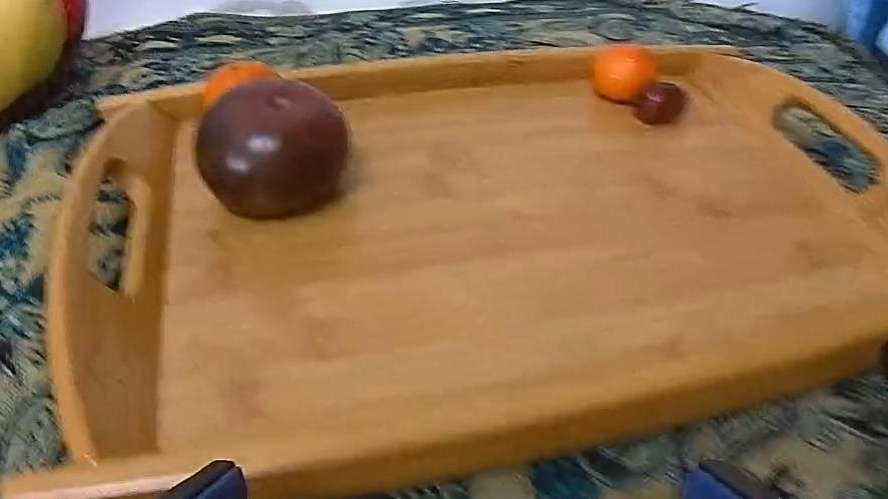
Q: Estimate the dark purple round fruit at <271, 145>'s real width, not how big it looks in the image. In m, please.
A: My estimate is 0.063 m.
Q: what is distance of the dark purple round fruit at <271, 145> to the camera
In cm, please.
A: The depth is 28.3 cm.
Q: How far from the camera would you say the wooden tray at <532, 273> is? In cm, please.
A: 28.3 cm or so.
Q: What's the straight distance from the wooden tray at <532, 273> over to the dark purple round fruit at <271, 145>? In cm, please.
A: I get 11.3 cm.
